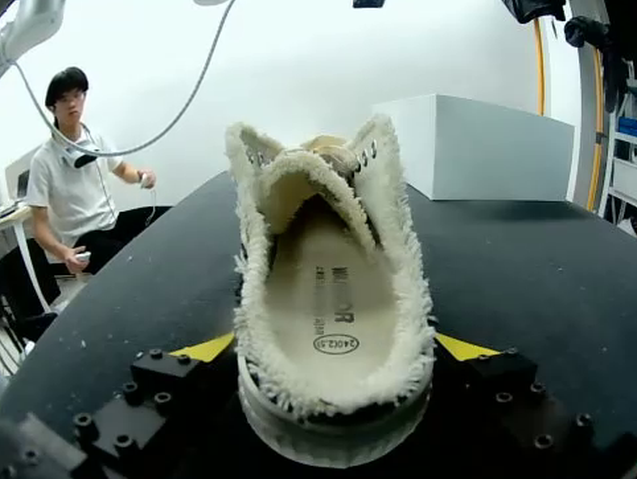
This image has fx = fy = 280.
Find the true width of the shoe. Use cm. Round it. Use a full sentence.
Width-wise, the shoe comes in at 6cm.
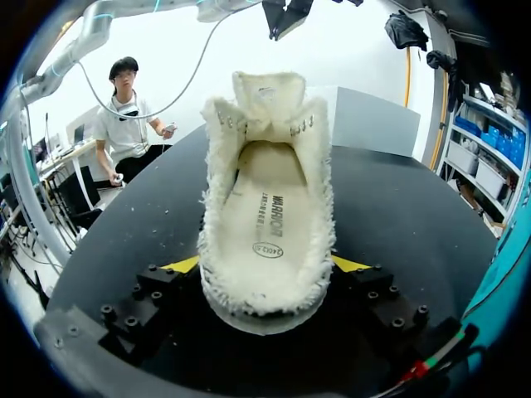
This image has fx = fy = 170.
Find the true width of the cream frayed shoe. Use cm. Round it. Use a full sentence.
Width-wise, the cream frayed shoe comes in at 7cm.
